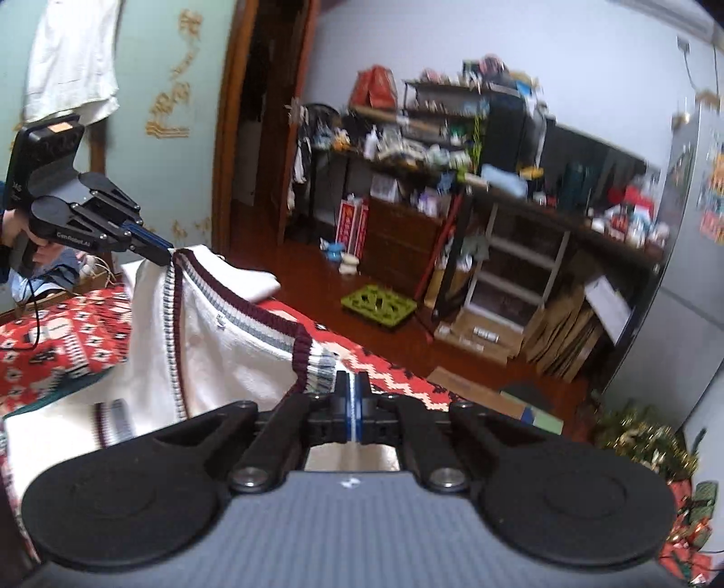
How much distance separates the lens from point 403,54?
1.753 m

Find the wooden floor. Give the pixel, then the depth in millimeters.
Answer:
(316,280), 1955 millimeters

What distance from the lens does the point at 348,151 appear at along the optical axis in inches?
77.84

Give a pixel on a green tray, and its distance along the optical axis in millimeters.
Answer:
(378, 305), 1658 millimeters

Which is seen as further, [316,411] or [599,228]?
[599,228]

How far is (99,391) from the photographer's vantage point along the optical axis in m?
0.336

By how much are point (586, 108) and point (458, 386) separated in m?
1.566

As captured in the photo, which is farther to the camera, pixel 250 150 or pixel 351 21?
pixel 250 150

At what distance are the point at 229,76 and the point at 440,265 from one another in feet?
5.103

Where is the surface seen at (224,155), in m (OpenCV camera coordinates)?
(-0.710, -0.816, 1.707)

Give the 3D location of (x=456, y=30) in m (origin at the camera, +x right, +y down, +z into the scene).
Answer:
(0.650, -1.625, 1.477)

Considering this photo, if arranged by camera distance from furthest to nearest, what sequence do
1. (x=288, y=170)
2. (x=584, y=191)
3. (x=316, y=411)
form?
(x=288, y=170) → (x=584, y=191) → (x=316, y=411)

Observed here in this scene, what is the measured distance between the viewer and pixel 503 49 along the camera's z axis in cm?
136.0

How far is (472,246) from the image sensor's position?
1.652 meters

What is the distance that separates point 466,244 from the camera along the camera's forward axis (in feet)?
5.343

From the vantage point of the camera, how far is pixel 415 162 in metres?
1.642

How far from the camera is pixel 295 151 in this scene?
77.13 inches

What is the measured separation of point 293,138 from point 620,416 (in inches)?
90.13

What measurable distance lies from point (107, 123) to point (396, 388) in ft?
5.478
